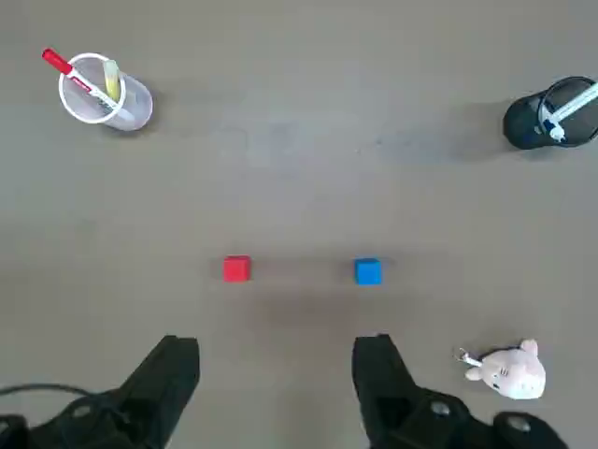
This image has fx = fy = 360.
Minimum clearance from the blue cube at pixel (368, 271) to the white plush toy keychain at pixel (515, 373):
19 cm
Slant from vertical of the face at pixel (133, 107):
2°
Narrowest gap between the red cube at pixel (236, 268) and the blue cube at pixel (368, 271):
17 cm
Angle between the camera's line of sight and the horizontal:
84°
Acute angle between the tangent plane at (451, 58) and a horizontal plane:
0°
